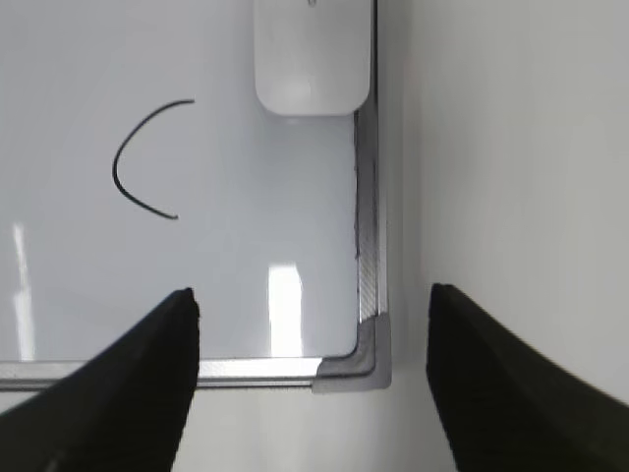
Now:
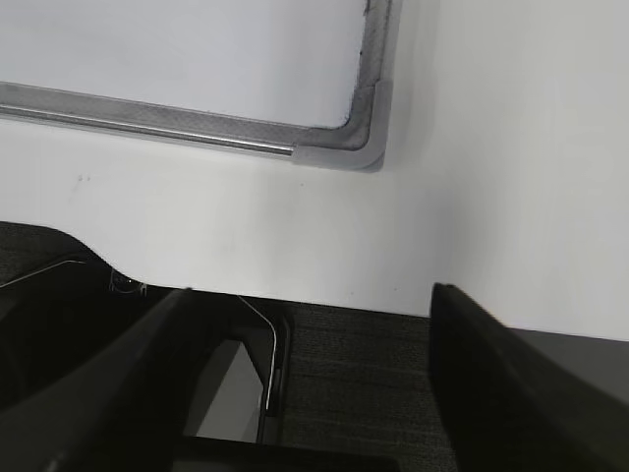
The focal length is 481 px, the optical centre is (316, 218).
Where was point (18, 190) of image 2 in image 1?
hidden
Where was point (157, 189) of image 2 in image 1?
[205, 418]
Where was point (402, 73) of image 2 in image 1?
[395, 293]
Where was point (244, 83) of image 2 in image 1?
[264, 327]
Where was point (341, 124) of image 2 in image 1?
[350, 350]
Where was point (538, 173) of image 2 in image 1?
hidden
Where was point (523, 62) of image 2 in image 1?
[497, 269]
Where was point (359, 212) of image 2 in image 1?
[376, 413]
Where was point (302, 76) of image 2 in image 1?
[311, 315]
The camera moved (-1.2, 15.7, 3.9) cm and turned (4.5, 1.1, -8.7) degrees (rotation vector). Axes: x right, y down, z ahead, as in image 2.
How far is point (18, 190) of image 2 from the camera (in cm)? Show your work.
Same point in image 1: hidden, so can't triangulate
Estimated depth ≈ 26.4 cm
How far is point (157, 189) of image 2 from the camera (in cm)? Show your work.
Same point in image 1: (205, 418)
Lens distortion: small
With the camera's turn undone = (205, 418) rotated by (-4.5, -1.1, 8.7) degrees = (158, 444)
Disparity in y = 444 − 189 = 255 px
Pixels from centre = 444 − 218 = 226 px
Depth = (focal length × move down − pixels from centre × move ahead) ÷ disparity = (481 × 15.7 − 226 × 3.9) ÷ 255 = (7551.7 − 881.4) ÷ 255 = 6670.3 ÷ 255 = 26.2 cm
